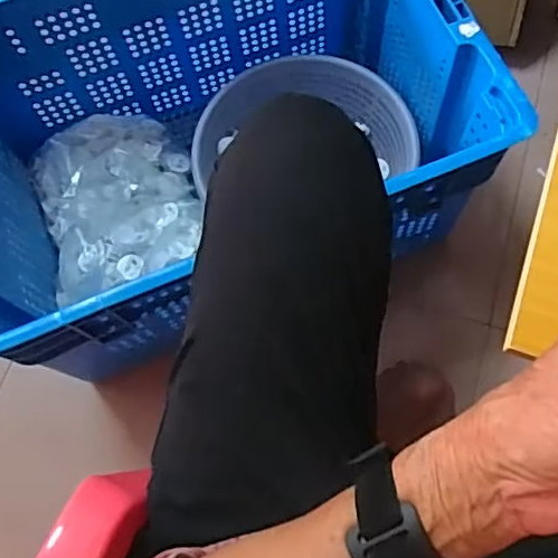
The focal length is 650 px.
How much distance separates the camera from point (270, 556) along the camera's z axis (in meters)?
0.322

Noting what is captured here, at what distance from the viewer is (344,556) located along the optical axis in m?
0.301

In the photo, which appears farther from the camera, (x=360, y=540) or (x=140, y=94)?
(x=140, y=94)

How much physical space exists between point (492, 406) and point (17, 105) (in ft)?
2.493

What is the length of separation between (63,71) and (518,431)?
759 mm

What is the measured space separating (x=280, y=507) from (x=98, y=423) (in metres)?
0.569

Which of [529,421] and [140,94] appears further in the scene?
[140,94]

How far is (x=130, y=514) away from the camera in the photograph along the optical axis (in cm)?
39.8

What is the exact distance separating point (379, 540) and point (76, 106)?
2.522 feet

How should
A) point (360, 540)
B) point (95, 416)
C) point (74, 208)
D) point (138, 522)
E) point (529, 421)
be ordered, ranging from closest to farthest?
point (529, 421) → point (360, 540) → point (138, 522) → point (74, 208) → point (95, 416)

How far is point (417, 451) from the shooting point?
300 mm

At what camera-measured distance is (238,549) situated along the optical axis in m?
0.336

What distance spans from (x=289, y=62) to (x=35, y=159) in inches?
15.15

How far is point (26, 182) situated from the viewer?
2.813 feet

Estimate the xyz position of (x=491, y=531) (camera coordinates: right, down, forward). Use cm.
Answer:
(9.2, 10.8, 28.8)

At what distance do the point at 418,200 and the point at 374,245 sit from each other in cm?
26.2

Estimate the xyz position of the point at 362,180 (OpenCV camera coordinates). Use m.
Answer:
(0.057, -0.067, 0.438)

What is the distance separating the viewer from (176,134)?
0.955 meters

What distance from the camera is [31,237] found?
817mm

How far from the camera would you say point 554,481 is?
0.266 m

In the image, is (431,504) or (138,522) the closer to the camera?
(431,504)

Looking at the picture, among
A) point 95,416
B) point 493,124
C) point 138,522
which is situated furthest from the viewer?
point 95,416

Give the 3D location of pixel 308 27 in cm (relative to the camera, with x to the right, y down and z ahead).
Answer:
(4.3, -37.1, 93.5)
